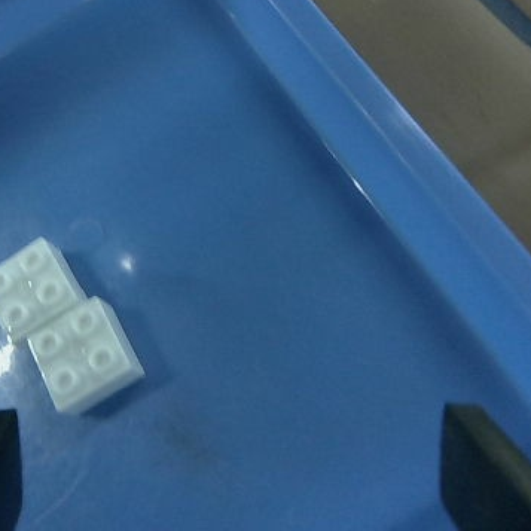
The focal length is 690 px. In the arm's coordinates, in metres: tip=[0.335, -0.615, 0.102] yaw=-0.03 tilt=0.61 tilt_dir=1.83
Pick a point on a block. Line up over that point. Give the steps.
Block: at (85, 356)
Going straight down, the gripper lands at: (267, 456)
Error right in the picture ≈ -0.063 m
Error up in the picture ≈ 0.035 m
Picture right, in the arm's axes = (cos(yaw), sin(yaw)) = (cos(-0.03), sin(-0.03)) = (1.000, -0.030)
Picture up, in the arm's axes = (-sin(yaw), cos(yaw)) = (0.030, 1.000)
Move = error right · picture right + error up · picture up = -0.063 · (1.000, -0.030) + 0.035 · (0.030, 1.000) = (-0.062, 0.037) m
Goal = tip + move = (0.335, -0.615) + (-0.062, 0.037) = (0.273, -0.578) m
Length of the move = √((-0.062)² + 0.037²) = 0.072 m
Lined up before moving (within 0.02 m)? 0.072 ≥ 0.02, so no
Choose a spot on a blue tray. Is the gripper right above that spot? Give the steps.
Blue tray: at (134, 95)
Going straight down, the gripper lands at: (267, 456)
Error right in the picture ≈ -0.049 m
Error up in the picture ≈ 0.157 m
Picture right, in the arm's axes = (cos(yaw), sin(yaw)) = (cos(-0.03), sin(-0.03)) = (1.000, -0.030)
Picture up, in the arm's axes = (-sin(yaw), cos(yaw)) = (0.030, 1.000)
Move = error right · picture right + error up · picture up = -0.049 · (1.000, -0.030) + 0.157 · (0.030, 1.000) = (-0.044, 0.158) m
Goal = tip + move = (0.335, -0.615) + (-0.044, 0.158) = (0.291, -0.457) m
Length of the move = √((-0.044)² + 0.158²) = 0.164 m
Lined up (within 0.02 m)? 0.164 ≥ 0.02, so no
